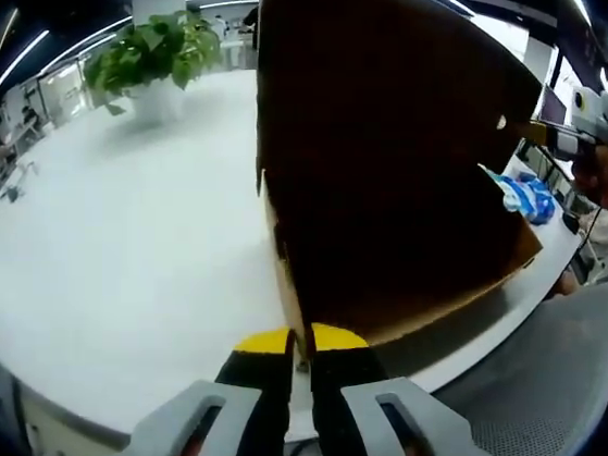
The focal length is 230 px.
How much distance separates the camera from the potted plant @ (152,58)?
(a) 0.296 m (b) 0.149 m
a

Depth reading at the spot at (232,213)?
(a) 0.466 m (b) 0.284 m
b

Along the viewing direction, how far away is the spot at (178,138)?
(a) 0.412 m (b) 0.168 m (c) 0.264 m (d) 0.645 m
a

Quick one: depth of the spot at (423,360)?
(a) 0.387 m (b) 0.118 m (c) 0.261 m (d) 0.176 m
d

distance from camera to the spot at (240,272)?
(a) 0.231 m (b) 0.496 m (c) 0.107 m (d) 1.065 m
a

